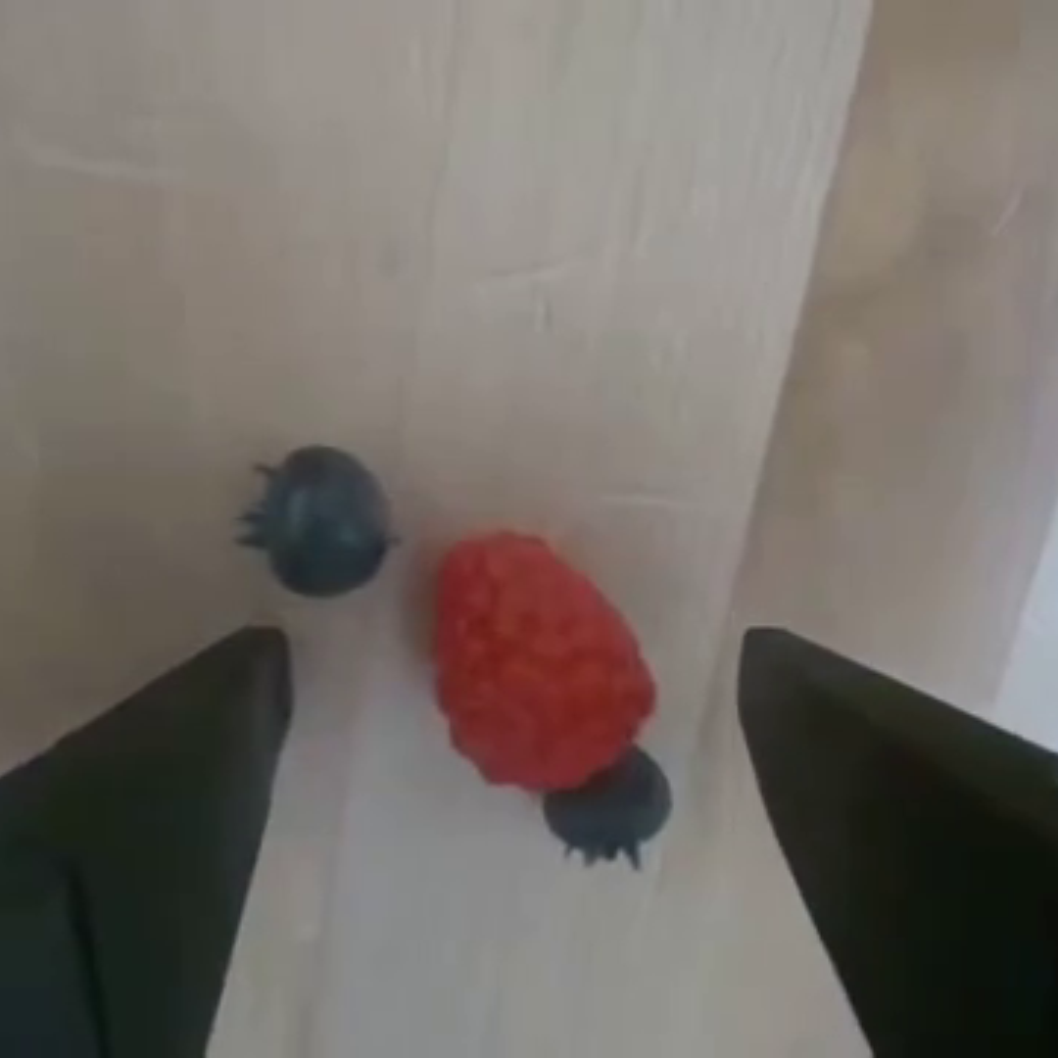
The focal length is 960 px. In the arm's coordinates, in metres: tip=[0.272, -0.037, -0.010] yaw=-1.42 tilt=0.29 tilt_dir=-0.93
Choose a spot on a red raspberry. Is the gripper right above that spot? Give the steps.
Red raspberry: at (542, 677)
Spot straight below the gripper: (496, 694)
Gap right in the image ≈ 0.001 m
Gap up in the image ≈ 0.006 m
Image right, in the arm's axes = (cos(yaw), sin(yaw)) = (cos(-1.42), sin(-1.42)) = (0.150, -0.989)
Image up, in the arm's axes = (-sin(yaw), cos(yaw)) = (0.989, 0.150)
Move = gap right * image right + gap up * image up = 0.001 * (0.150, -0.989) + 0.006 * (0.989, 0.150) = (0.006, 0.000) m
Target = tip + move = (0.272, -0.037) + (0.006, 0.000) = (0.278, -0.037) m
Distance to move = sqrt(0.006^2 + 0.000^2) = 0.006 m
Lined up (within 0.02 m)? 0.006 < 0.02, so yes
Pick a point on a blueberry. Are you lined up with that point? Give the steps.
Blueberry: at (321, 515)
Spot straight below the gripper: (496, 694)
Gap right in the image ≈ -0.021 m
Gap up in the image ≈ 0.022 m
Image right, in the arm's axes = (cos(yaw), sin(yaw)) = (cos(-1.42), sin(-1.42)) = (0.150, -0.989)
Image up, in the arm's axes = (-sin(yaw), cos(yaw)) = (0.989, 0.150)
Move = gap right * image right + gap up * image up = -0.021 * (0.150, -0.989) + 0.022 * (0.989, 0.150) = (0.019, 0.024) m
Target = tip + move = (0.272, -0.037) + (0.019, 0.024) = (0.291, -0.013) m
Distance to move = sqrt(0.019^2 + 0.024^2) = 0.031 m
Lined up (within 0.02 m)? 0.031 >= 0.02, so no
